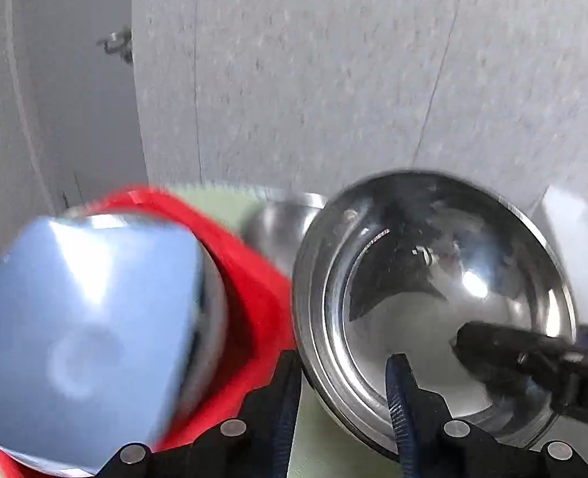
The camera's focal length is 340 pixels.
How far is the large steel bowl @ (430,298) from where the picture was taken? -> Approximately 17.6 cm
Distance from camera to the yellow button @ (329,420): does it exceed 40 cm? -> Not in the image
